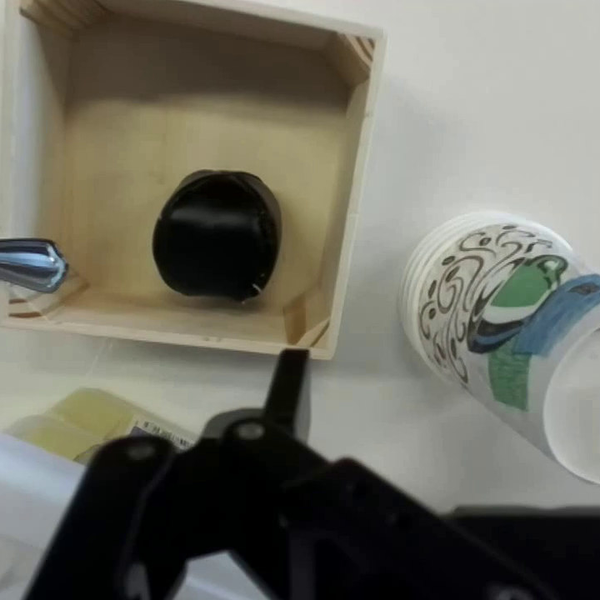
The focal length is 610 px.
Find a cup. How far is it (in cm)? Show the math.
Location: (528, 327)
Edges: (500, 418), (597, 271)
Apparent size = √((597 - 500)² + (418 - 271)²) = 176 px
Actual size ≈ 6.2 cm
Depth = focal length × actual size / apparent size = 610 × 6.2 / 176 = 21.5 cm
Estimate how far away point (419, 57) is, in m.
0.289
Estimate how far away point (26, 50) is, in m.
0.220
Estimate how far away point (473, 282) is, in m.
0.247
